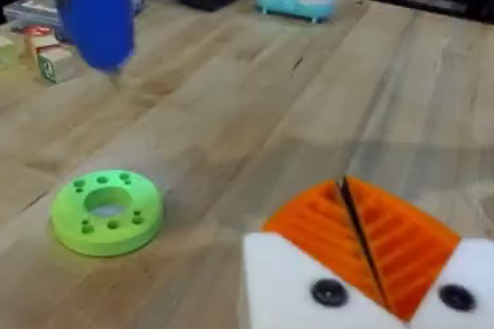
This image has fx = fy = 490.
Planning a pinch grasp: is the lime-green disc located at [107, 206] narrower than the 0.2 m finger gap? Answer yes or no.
Yes.

